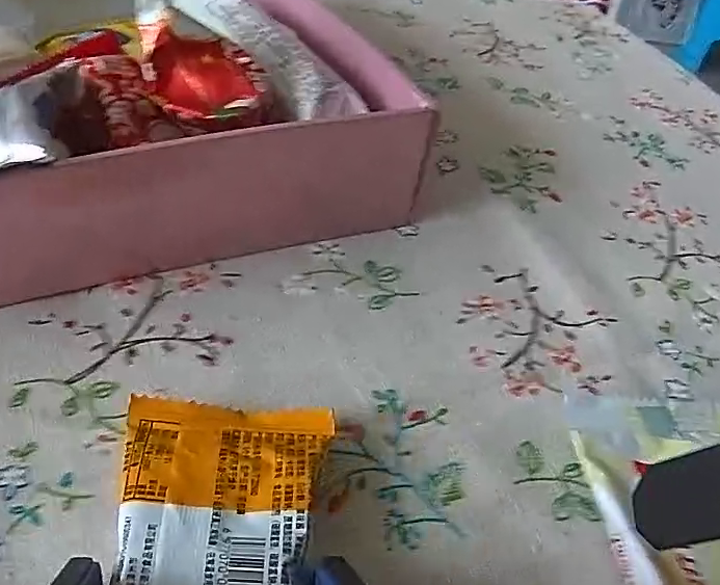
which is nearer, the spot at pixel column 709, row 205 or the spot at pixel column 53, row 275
the spot at pixel column 53, row 275

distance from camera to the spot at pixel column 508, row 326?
about 23.3cm

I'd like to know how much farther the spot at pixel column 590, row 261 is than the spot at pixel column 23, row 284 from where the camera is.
about 6.1cm

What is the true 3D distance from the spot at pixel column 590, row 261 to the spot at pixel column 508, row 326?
about 5.3cm

